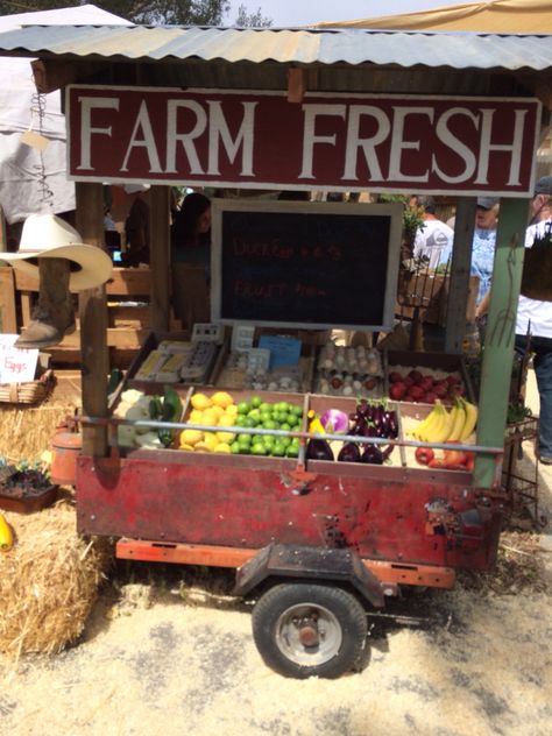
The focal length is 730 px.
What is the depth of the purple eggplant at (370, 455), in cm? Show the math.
Opposite edges: (361, 455), (382, 455)
Real size ≈ 13.1 cm
Size in pixels = 382 - 361 = 21 px
Distance = focal length · real size / size in pixels = 730 · 13.1 / 21 = 455.4 cm
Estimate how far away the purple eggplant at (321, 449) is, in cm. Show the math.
Opposite edges: (305, 453), (333, 453)
Real size ≈ 16.6 cm
Size in pixels = 333 - 305 = 28 px
Distance = focal length · real size / size in pixels = 730 · 16.6 / 28 = 432.8 cm
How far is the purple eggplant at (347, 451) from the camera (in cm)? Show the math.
Opposite edges: (337, 455), (360, 455)
Real size ≈ 13.7 cm
Size in pixels = 360 - 337 = 23 px
Distance = focal length · real size / size in pixels = 730 · 13.7 / 23 = 434.8 cm
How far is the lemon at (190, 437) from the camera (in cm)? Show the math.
Opposite edges: (179, 437), (202, 437)
Real size ≈ 14.4 cm
Size in pixels = 202 - 179 = 23 px
Distance = focal length · real size / size in pixels = 730 · 14.4 / 23 = 457.0 cm
